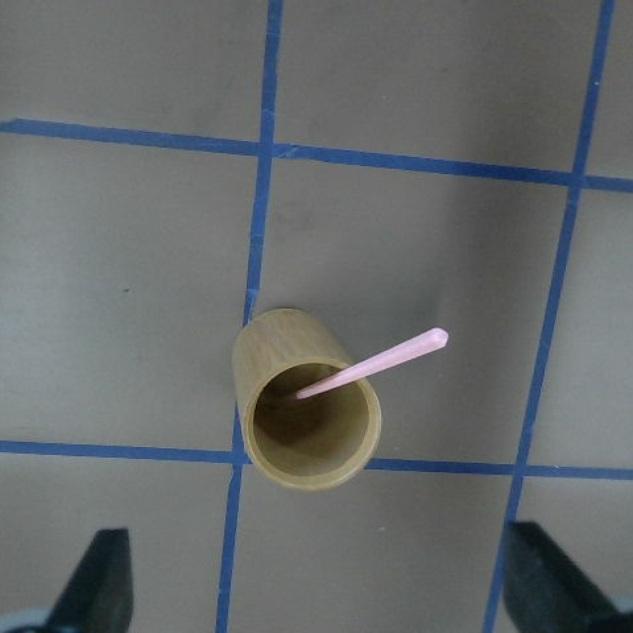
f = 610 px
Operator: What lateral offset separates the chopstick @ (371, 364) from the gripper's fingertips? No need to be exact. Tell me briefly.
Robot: Roughly 40 millimetres to the right for the chopstick @ (371, 364).
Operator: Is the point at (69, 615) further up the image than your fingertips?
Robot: No.
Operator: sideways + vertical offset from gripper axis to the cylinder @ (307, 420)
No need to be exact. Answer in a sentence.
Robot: It's 16 millimetres to the right and 41 millimetres down in the gripper's frame.
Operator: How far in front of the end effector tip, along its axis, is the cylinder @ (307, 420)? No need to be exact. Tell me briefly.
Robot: 273 millimetres more.
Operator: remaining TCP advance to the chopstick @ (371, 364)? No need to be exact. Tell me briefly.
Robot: Approx. 153 millimetres.
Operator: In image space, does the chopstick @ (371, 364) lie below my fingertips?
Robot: No.
